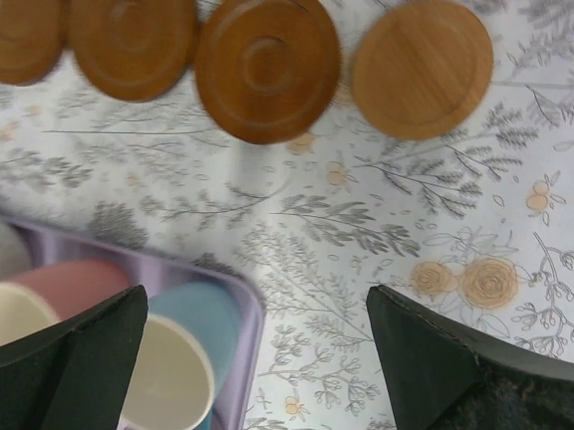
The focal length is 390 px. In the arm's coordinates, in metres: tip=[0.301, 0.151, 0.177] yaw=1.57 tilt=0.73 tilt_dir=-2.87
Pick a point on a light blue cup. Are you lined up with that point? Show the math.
Light blue cup: at (191, 328)
Spot straight below the gripper: (308, 232)
Error right in the picture ≈ -0.056 m
Error up in the picture ≈ -0.046 m
Picture right, in the arm's axes = (cos(yaw), sin(yaw)) = (cos(1.57), sin(1.57)) = (0.001, 1.000)
Picture up, in the arm's axes = (-sin(yaw), cos(yaw)) = (-1.000, 0.001)
Move = error right × picture right + error up × picture up = -0.056 × (0.001, 1.000) + (-0.046) × (-1.000, 0.001) = (0.046, -0.056) m
Goal = tip + move = (0.301, 0.151) + (0.046, -0.056) = (0.347, 0.095) m
Distance to move = √(0.046² + (-0.056)²) = 0.072 m
Lined up (within 0.02 m)? 0.072 ≥ 0.02, so no
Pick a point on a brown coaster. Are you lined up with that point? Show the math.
Brown coaster: at (422, 69)
Spot straight below the gripper: (308, 232)
Error right in the picture ≈ 0.076 m
Error up in the picture ≈ 0.114 m
Picture right, in the arm's axes = (cos(yaw), sin(yaw)) = (cos(1.57), sin(1.57)) = (0.001, 1.000)
Picture up, in the arm's axes = (-sin(yaw), cos(yaw)) = (-1.000, 0.001)
Move = error right × picture right + error up × picture up = 0.076 × (0.001, 1.000) + 0.114 × (-1.000, 0.001) = (-0.114, 0.076) m
Goal = tip + move = (0.301, 0.151) + (-0.114, 0.076) = (0.187, 0.227) m
Distance to move = √((-0.114)² + 0.076²) = 0.137 m
Lined up (within 0.02 m)? 0.137 ≥ 0.02, so no
